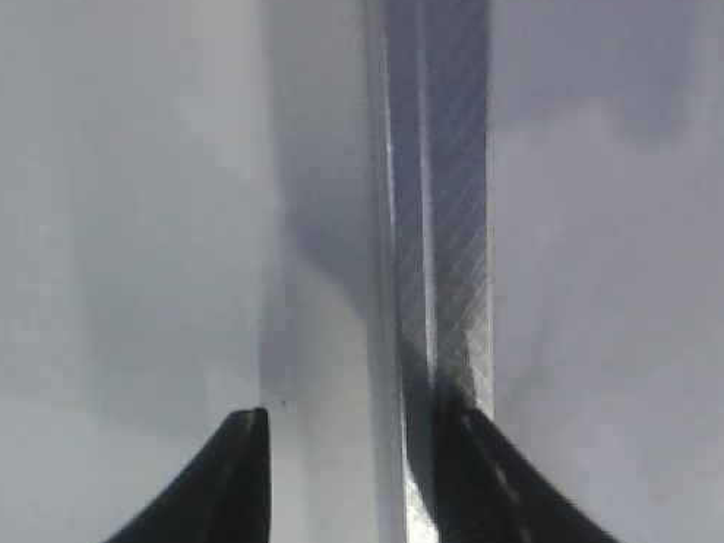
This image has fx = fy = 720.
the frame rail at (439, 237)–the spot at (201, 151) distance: 4 cm
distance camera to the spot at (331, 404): 13 cm
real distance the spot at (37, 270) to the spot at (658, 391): 11 cm
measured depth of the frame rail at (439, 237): 12 cm
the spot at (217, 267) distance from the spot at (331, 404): 3 cm
